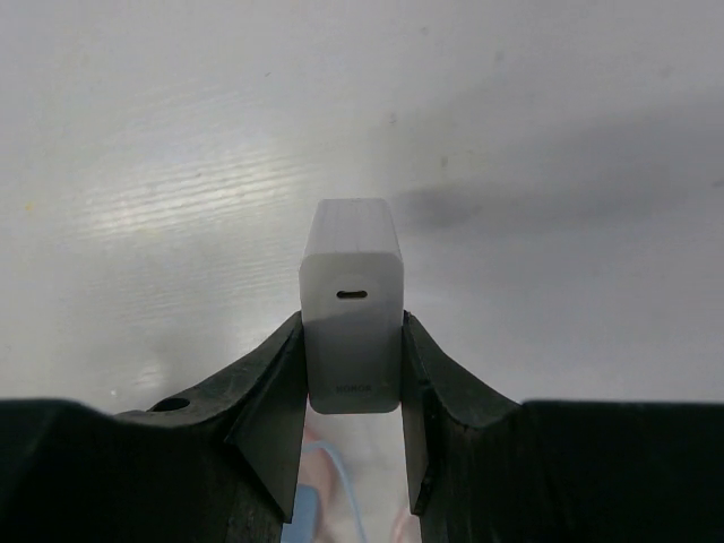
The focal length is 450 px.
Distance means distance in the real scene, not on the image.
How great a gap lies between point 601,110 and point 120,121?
0.835 feet

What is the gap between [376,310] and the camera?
12.3 cm

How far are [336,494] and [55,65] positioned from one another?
29.5cm

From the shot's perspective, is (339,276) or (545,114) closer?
(339,276)

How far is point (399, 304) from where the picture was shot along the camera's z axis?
0.123m

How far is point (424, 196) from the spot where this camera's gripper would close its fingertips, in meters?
0.112

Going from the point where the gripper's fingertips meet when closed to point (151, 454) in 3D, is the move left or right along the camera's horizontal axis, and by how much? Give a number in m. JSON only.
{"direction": "left", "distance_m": 0.018}

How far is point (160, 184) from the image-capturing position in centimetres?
24.5

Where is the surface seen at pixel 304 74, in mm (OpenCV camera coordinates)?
(-34, -101, 230)

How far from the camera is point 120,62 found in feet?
0.765

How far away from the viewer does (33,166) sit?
0.247 m

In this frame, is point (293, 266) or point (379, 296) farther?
point (293, 266)

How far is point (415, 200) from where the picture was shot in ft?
0.787

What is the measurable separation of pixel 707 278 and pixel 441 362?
220 mm

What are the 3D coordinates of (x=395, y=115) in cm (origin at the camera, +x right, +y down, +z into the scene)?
(1.3, -8.0, 23.2)

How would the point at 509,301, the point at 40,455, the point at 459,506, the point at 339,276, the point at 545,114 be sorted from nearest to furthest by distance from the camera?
the point at 40,455 → the point at 459,506 → the point at 339,276 → the point at 545,114 → the point at 509,301

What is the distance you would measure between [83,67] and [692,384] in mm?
382

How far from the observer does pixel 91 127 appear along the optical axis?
0.241 meters

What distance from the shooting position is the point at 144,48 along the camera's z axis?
0.758 feet

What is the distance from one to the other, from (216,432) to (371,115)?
0.200 m

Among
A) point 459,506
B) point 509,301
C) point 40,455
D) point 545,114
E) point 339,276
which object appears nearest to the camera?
point 40,455

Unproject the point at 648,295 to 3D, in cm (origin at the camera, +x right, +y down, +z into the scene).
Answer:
(15.4, 1.5, 24.4)

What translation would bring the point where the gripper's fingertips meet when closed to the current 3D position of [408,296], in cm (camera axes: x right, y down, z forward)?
(2.7, -0.3, 10.2)

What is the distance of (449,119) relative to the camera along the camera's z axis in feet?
0.757

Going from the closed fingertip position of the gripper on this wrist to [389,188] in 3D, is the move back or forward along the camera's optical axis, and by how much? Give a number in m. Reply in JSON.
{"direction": "forward", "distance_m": 0.090}

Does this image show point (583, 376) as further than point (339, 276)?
Yes

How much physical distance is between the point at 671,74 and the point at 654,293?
114 mm
